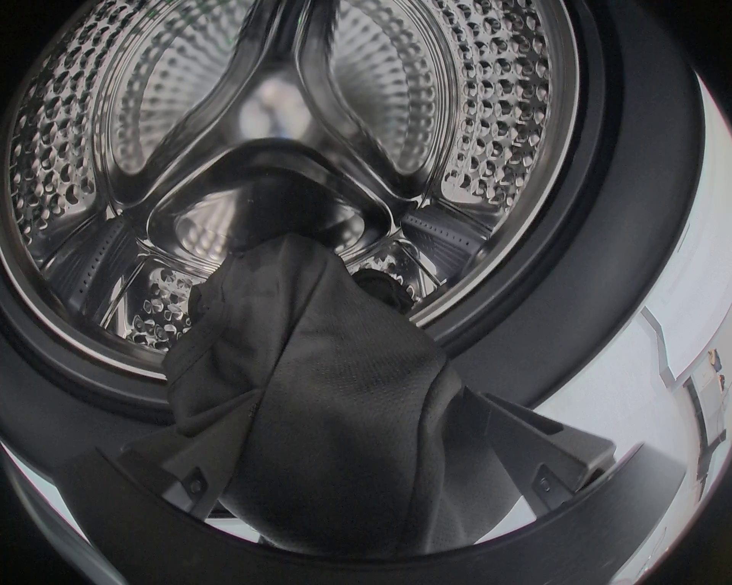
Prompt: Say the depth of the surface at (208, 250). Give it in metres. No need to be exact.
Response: 0.24 m.

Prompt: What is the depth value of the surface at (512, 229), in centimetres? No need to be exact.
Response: 11 cm.

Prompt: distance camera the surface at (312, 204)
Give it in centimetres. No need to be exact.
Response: 26 cm.

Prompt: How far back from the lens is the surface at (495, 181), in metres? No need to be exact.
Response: 0.20 m.

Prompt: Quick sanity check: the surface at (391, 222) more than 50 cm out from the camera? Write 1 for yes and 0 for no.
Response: 0

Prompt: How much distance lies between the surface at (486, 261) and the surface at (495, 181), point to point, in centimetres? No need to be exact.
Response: 17 cm.

